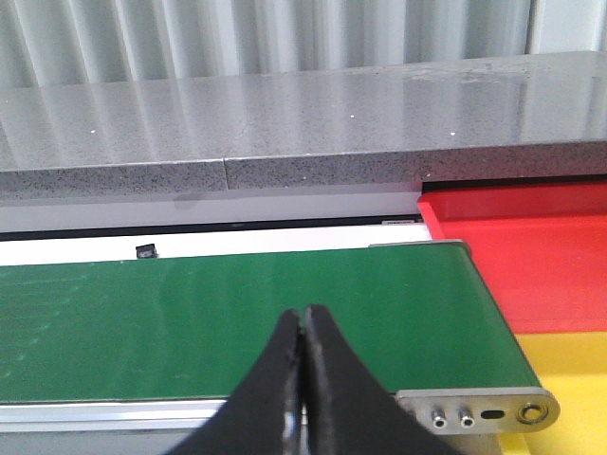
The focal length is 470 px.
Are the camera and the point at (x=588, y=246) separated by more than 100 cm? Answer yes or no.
No
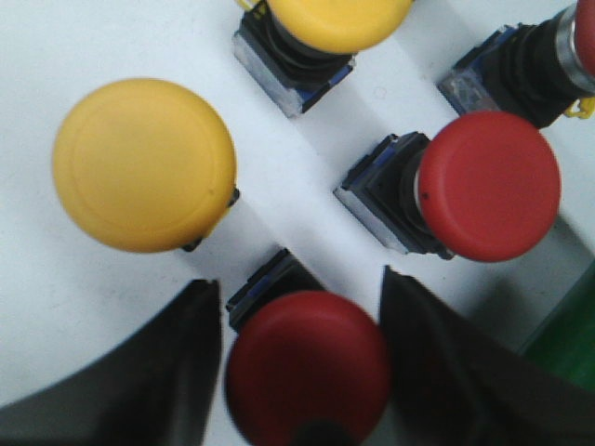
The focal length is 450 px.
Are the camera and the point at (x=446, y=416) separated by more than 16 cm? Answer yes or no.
No
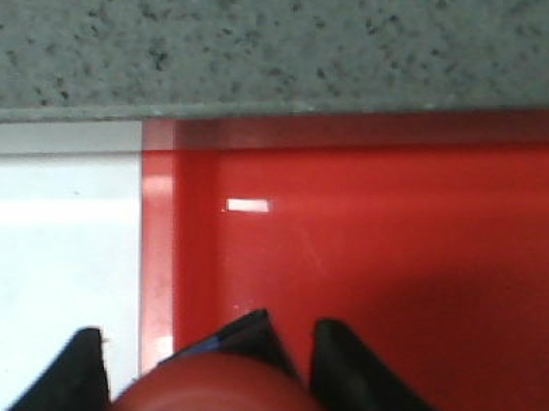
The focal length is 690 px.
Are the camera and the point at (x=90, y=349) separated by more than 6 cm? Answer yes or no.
Yes
